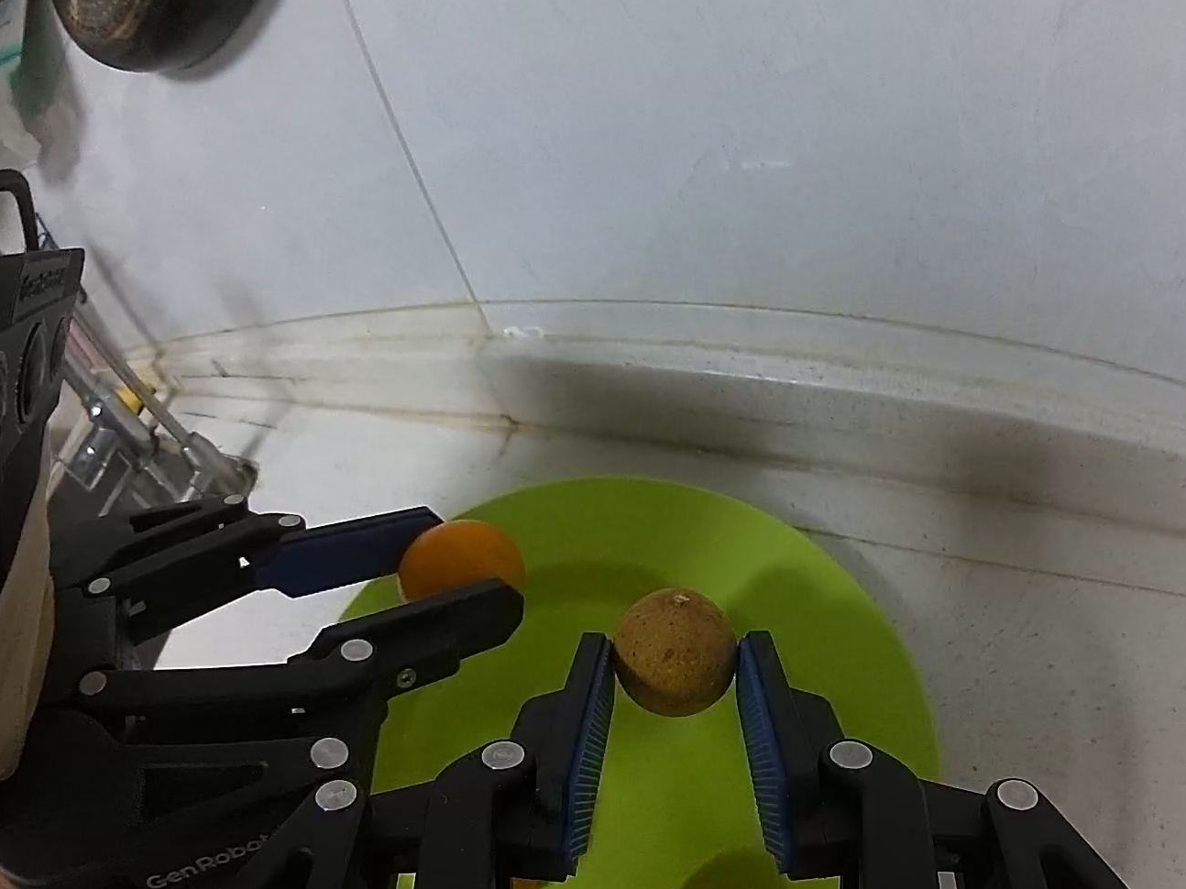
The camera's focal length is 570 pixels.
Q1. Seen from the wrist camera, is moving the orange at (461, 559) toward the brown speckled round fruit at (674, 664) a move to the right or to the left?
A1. right

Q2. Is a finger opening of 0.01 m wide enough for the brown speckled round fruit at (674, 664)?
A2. no

